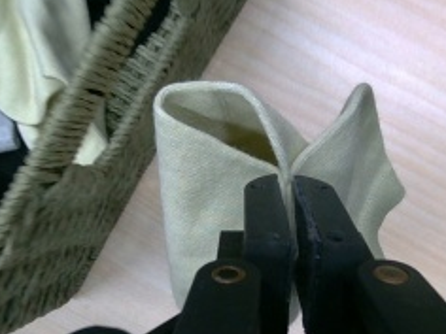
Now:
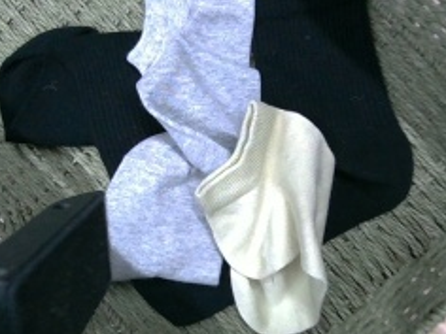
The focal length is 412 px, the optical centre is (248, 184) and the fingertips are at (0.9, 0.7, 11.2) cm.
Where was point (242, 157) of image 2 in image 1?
out of view
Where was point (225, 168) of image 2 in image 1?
out of view
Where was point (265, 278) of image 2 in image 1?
[43, 118]
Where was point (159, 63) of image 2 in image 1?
out of view
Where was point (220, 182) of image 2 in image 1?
out of view
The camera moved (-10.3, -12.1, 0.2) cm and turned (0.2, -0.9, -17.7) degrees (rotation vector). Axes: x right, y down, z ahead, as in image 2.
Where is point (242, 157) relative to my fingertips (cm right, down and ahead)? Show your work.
Same point in image 1: out of view, so can't triangulate
Depth by eye ≈ 21.3 cm
Right of the camera = (x − centre x) × depth ÷ focal length = (242 − 248) × 21.3 ÷ 412 = -0.3 cm
Down from the camera = (y − centre y) × depth ÷ focal length = (157 − 184) × 21.3 ÷ 412 = -1.4 cm
From the fingertips = (right, down, depth) − fingertips = (-0.3, -1.4, 21.3) − (0.9, 0.7, 11.2) = (-1.2, -2.1, 10.1) cm
Would closing now pinch that exact spot? no
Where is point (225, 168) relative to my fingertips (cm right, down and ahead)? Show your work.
Same point in image 1: out of view, so can't triangulate
Depth by eye ≈ 21.2 cm
Right of the camera = (x − centre x) × depth ÷ focal length = (225 − 248) × 21.2 ÷ 412 = -1.2 cm
Down from the camera = (y − centre y) × depth ÷ focal length = (168 − 184) × 21.2 ÷ 412 = -0.8 cm
From the fingertips = (right, down, depth) − fingertips = (-1.2, -0.8, 21.2) − (0.9, 0.7, 11.2) = (-2.1, -1.5, 10.0) cm
Would closing now pinch that exact spot? no
